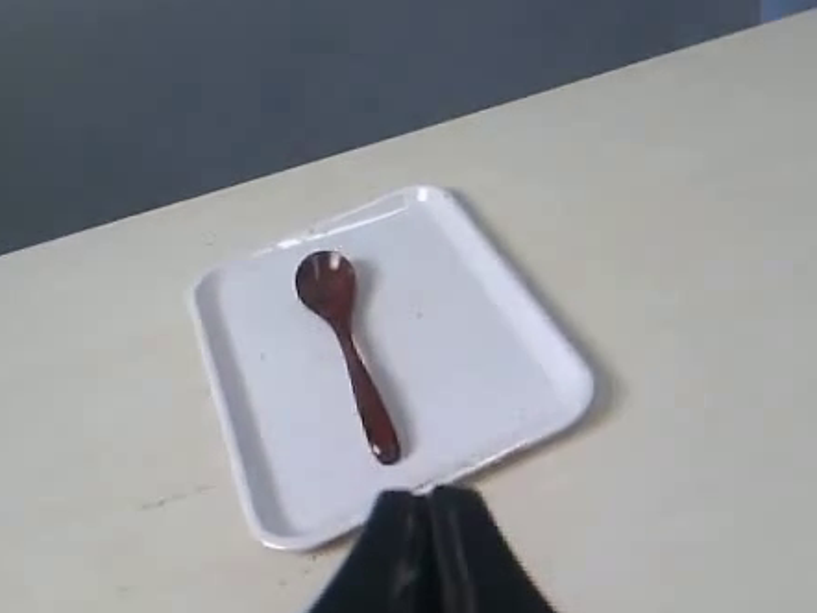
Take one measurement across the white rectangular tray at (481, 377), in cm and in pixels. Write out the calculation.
True size ~ 19.4 cm
Edges: (222, 428), (523, 286)
Apparent size = sqrt((523 - 222)**2 + (428 - 286)**2) = 333 px
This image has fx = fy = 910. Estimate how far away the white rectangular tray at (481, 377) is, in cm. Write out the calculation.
Distance from the camera = focal length * true size / apparent size = 910 * 19.4 / 333 = 53.0 cm
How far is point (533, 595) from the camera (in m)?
0.089
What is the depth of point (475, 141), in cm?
69.4
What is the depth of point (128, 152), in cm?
88.9
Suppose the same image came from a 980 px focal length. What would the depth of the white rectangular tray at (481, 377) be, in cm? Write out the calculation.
Distance from the camera = focal length * true size / apparent size = 980 * 19.4 / 333 = 57.1 cm
